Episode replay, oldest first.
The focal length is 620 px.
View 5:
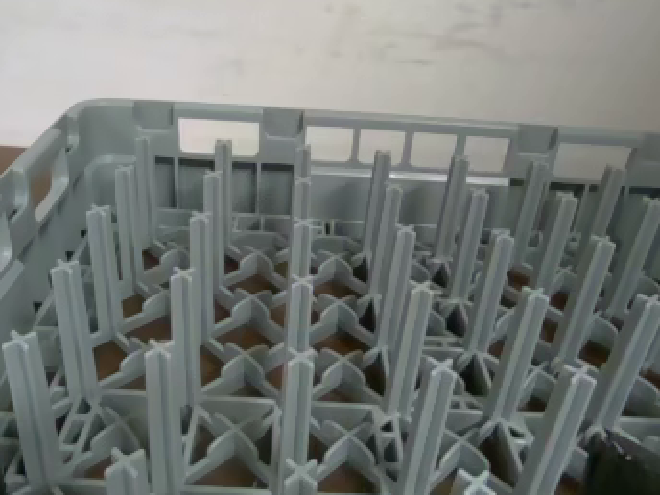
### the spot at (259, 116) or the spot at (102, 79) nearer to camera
The spot at (259, 116)

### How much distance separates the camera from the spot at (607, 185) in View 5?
45.9 cm

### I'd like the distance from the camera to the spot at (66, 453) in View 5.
27.6 cm

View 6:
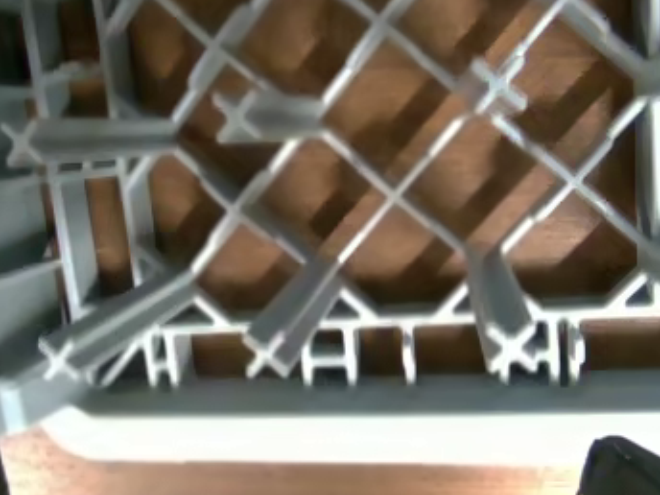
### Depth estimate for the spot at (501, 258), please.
19.6 cm

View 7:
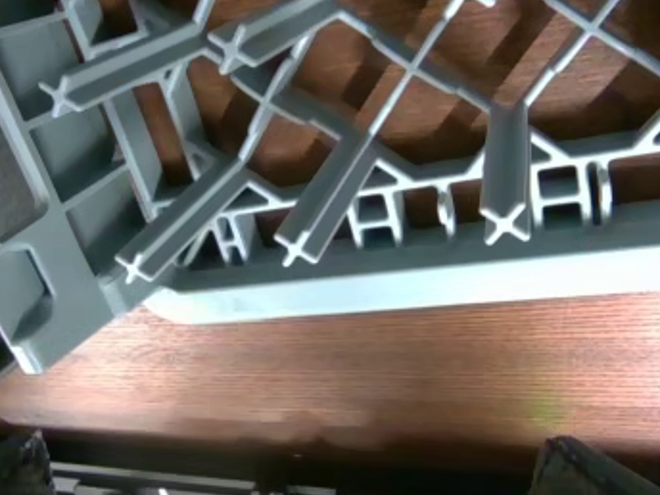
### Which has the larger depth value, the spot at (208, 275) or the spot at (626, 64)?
The spot at (208, 275)

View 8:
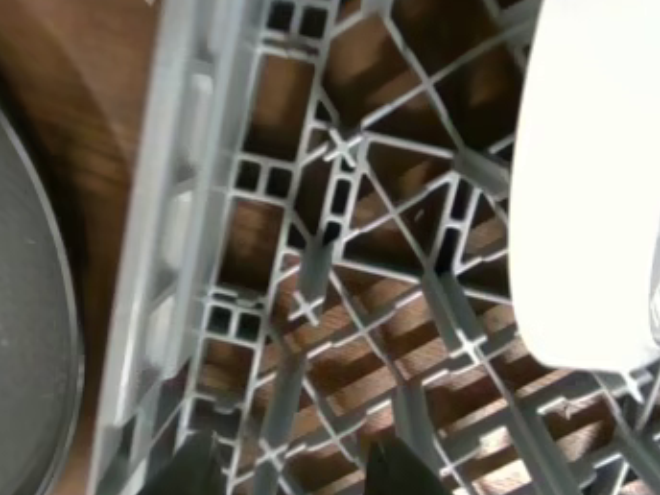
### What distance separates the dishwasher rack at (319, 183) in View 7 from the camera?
19.0 cm

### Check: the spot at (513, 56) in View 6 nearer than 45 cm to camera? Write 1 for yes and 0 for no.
1

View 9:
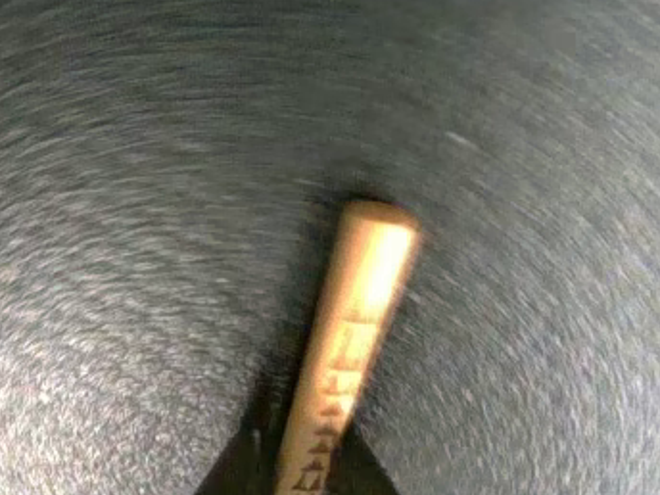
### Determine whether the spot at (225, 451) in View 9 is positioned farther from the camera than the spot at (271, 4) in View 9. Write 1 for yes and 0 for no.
1

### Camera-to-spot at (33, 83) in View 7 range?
21.7 cm

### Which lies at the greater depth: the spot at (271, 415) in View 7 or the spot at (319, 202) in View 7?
The spot at (271, 415) in View 7

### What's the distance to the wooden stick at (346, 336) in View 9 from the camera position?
7.5 cm

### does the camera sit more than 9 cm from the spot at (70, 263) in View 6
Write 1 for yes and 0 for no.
1

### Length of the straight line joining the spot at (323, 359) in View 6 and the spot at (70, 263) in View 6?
10.0 cm

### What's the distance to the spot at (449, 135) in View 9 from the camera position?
7.0 cm

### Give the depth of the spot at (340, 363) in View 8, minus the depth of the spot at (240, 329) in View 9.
21.8 cm

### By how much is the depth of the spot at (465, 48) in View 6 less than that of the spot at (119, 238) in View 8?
8.6 cm

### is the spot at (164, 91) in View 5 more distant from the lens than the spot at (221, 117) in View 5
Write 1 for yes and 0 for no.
1

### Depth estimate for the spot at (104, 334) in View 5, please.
35.0 cm

